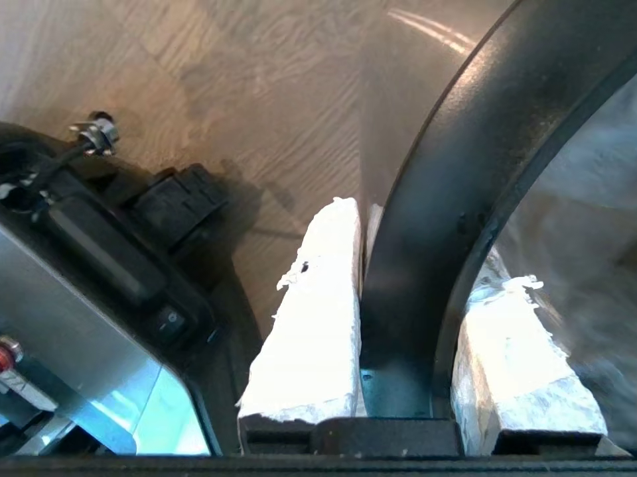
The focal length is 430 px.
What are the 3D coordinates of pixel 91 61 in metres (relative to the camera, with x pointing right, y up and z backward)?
(-0.255, 0.201, -0.513)

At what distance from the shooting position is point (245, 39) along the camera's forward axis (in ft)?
1.518

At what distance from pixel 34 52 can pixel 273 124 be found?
0.289 meters

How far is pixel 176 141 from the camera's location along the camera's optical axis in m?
0.529

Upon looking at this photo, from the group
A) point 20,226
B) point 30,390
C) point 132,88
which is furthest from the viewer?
point 132,88

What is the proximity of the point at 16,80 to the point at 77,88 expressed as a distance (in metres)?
0.078

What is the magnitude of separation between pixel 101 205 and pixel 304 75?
0.238m

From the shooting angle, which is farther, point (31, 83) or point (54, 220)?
point (31, 83)

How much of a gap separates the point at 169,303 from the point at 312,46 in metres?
0.290

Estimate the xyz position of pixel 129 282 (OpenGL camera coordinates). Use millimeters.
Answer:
(-137, -32, -330)

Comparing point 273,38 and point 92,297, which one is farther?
point 273,38

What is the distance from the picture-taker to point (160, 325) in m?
0.338

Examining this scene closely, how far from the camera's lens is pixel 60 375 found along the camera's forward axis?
1.169ft

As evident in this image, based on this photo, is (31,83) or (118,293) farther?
(31,83)

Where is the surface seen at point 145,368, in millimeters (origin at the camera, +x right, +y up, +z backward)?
(-124, -95, -325)

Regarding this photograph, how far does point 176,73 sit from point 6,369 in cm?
33.0

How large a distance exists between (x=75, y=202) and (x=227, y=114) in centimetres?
21.2

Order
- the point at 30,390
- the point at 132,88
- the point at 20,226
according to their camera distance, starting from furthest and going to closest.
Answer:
the point at 132,88 > the point at 30,390 > the point at 20,226

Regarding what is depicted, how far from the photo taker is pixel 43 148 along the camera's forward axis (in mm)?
359

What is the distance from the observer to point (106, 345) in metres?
0.322

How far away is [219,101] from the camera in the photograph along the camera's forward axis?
498 mm

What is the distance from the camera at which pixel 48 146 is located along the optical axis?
14.42 inches

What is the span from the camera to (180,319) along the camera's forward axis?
1.170 ft
